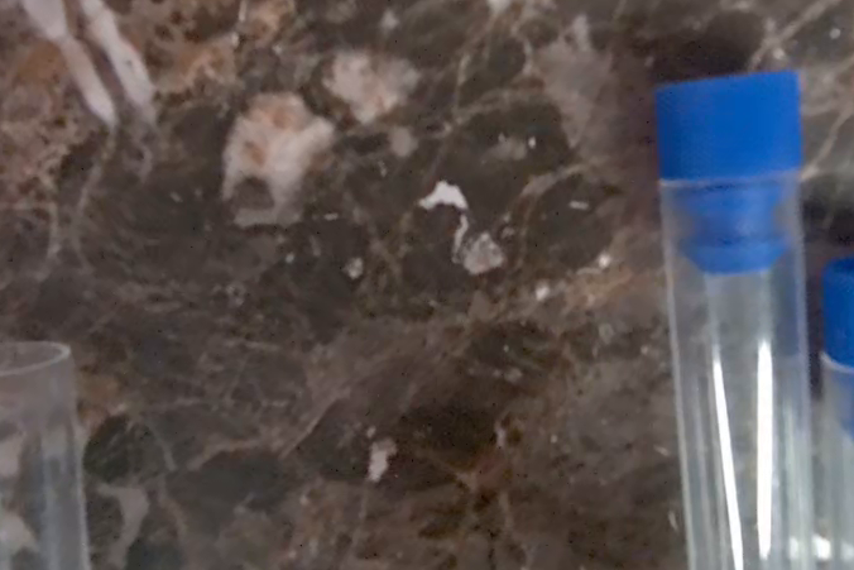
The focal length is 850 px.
Question: How far does the test tube at (x=12, y=436) sit from the blue stopper at (x=728, y=120) (cm)? Reply in plain English.
Answer: Best guess: 10.1 cm.

Question: the blue stopper at (x=728, y=120) how wide
Give it in cm. Reply in plain English.
Answer: Roughly 1.4 cm.

Question: From this vantage point, how far off is the blue stopper at (x=728, y=120) (cm)? Reply in plain English.
Answer: Looks like 8.9 cm.

